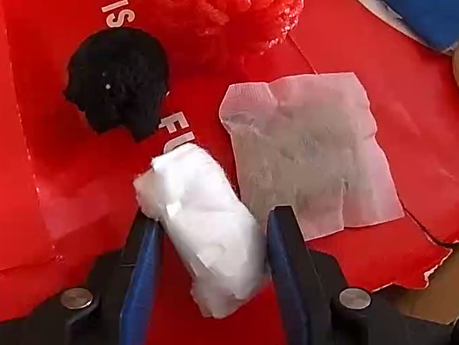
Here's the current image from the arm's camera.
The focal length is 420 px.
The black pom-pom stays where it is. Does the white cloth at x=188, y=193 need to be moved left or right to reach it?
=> left
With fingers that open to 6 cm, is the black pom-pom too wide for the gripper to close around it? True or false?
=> false
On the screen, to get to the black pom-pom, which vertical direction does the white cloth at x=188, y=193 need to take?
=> up
